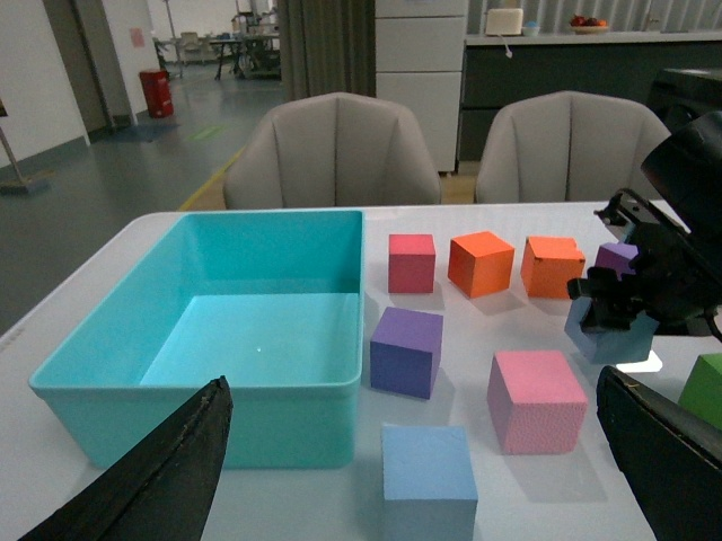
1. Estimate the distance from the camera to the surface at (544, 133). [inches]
40.4in
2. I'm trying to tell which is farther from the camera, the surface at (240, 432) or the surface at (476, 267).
the surface at (476, 267)
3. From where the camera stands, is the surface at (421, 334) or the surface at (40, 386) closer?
the surface at (40, 386)
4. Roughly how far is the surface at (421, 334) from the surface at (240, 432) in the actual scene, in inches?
7.1in
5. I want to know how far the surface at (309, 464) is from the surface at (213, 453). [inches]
11.9in
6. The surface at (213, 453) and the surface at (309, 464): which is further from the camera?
the surface at (309, 464)
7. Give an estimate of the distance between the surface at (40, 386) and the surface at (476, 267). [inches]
17.9in
